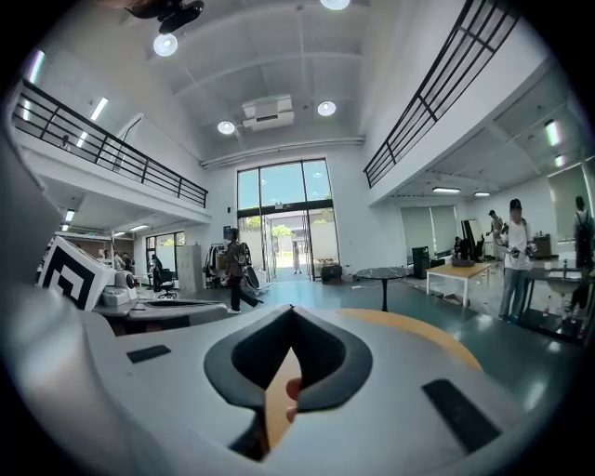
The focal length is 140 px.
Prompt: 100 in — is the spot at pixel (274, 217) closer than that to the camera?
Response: nope

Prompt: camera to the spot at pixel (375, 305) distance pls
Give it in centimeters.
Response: 216.2 cm

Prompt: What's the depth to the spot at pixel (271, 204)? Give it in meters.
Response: 4.633 m

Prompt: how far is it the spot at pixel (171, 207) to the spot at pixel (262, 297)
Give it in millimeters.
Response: 3302 mm

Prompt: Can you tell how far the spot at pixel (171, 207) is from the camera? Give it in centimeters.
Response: 291.3 cm

